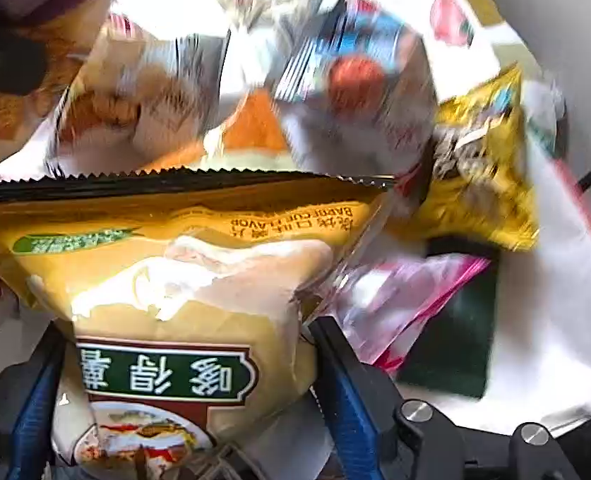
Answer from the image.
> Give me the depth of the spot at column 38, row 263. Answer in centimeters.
roughly 8.5 cm
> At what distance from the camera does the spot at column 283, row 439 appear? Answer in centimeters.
roughly 8.6 cm
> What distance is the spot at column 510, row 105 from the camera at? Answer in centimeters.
roughly 22.7 cm
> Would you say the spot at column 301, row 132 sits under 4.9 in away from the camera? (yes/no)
no
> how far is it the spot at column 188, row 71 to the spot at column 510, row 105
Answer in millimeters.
roughly 191 mm
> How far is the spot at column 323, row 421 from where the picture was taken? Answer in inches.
roughly 3.8 in
